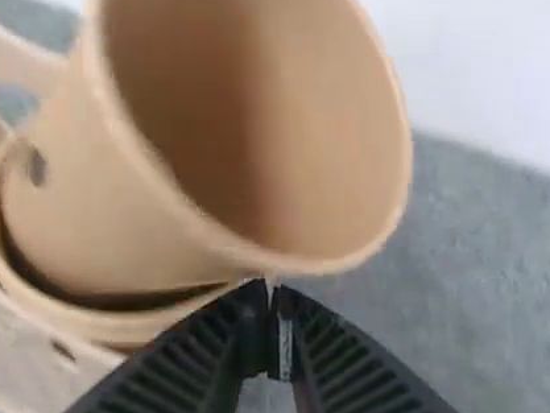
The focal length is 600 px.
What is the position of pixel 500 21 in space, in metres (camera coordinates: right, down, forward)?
(0.139, -0.114, 0.360)

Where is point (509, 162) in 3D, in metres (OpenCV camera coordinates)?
(0.166, -0.031, 0.418)

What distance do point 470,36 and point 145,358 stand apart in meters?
0.337

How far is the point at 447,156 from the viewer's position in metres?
0.411

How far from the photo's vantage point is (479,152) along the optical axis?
418 mm

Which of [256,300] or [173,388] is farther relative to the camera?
[256,300]

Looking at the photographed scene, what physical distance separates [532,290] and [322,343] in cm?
29.6

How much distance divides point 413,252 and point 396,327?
0.170ft

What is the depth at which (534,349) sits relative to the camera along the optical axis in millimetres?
340

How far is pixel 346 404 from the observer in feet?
0.303

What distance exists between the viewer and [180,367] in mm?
100

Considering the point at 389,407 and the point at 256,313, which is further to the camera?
the point at 256,313

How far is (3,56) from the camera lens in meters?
0.220

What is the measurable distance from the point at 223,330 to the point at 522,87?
0.348m

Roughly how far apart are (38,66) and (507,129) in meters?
0.326

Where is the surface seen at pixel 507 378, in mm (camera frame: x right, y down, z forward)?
(126, 93, 328)

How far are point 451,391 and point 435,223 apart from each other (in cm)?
10.5

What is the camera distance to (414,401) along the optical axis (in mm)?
92

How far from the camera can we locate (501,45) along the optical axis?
37.3 centimetres

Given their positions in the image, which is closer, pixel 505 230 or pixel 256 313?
pixel 256 313

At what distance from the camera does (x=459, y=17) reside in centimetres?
36.5

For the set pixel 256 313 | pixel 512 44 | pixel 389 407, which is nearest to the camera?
pixel 389 407

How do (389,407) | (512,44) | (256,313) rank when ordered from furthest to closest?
(512,44), (256,313), (389,407)
